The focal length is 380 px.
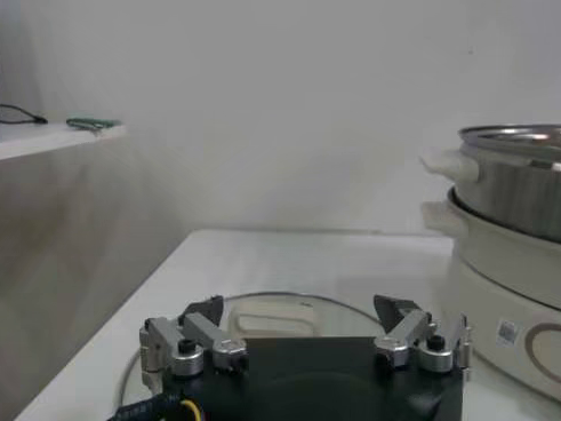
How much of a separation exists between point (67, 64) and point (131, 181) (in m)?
0.245

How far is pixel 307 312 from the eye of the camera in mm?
347

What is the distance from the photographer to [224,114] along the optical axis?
0.704 m

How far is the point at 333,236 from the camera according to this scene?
0.732 meters

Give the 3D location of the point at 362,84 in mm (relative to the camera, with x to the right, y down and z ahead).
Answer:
(143, -219, 659)

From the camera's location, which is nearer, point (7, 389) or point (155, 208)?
point (155, 208)

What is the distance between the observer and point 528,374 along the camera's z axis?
1.068 feet

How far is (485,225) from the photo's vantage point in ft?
1.130

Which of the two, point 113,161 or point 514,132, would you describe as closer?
point 514,132

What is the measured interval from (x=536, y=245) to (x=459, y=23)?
461 mm

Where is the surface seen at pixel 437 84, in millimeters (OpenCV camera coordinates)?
(266, -214, 644)

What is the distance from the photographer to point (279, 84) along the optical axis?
2.219ft

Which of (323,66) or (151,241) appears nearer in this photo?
(323,66)

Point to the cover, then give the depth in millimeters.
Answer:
(277,315), 343 millimeters

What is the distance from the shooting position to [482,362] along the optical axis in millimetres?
375

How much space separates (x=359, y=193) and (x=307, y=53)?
10.57 inches

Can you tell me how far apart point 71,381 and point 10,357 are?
792 millimetres

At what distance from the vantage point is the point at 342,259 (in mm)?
628
